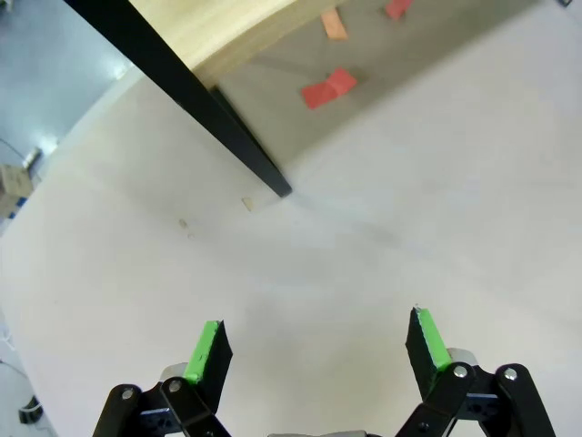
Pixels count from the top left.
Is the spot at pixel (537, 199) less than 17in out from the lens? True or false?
true
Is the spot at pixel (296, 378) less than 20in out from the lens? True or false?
true
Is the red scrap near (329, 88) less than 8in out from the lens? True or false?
false
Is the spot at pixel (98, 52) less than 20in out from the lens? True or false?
false
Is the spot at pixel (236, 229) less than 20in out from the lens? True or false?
true
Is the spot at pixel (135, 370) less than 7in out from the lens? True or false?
false
